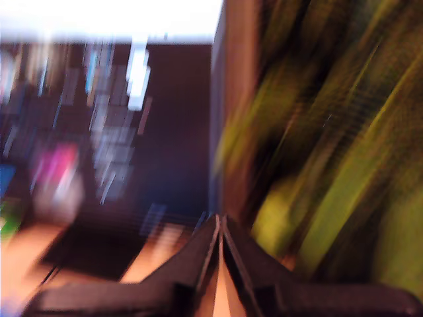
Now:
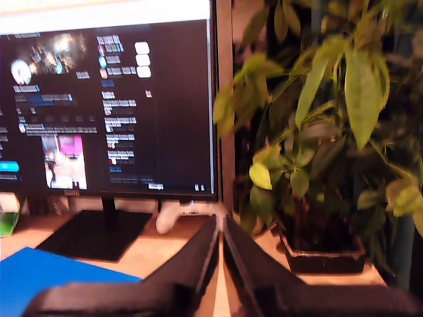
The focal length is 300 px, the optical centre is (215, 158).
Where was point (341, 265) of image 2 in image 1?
out of view
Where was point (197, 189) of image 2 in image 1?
hidden
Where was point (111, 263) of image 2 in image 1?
hidden
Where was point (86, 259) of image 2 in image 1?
hidden
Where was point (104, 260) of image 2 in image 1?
hidden
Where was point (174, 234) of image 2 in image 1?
hidden
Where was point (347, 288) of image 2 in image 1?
on the gripper
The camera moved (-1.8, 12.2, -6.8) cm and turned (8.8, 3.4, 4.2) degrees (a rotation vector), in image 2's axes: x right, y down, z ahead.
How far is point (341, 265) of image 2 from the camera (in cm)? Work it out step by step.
Same point in image 1: out of view, so can't triangulate
Depth by eye ≈ 48.5 cm
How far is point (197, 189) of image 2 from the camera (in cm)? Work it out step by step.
Same point in image 1: hidden, so can't triangulate
Depth by eye ≈ 51.7 cm
